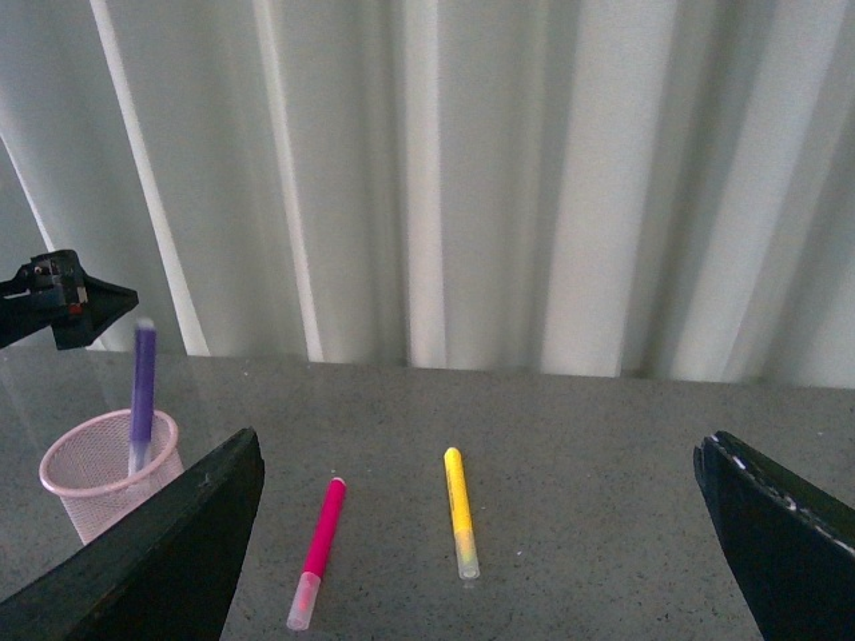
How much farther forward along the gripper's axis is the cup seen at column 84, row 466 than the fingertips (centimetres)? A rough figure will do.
approx. 20 cm
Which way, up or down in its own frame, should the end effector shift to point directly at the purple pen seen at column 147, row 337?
down
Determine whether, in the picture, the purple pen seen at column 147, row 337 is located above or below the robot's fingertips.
above
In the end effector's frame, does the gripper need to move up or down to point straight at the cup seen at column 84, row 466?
down
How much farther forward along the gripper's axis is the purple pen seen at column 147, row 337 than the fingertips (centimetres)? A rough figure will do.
approx. 27 cm
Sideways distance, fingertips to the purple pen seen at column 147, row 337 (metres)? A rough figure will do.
left 0.22 m
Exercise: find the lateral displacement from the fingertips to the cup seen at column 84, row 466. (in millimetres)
left 257 mm
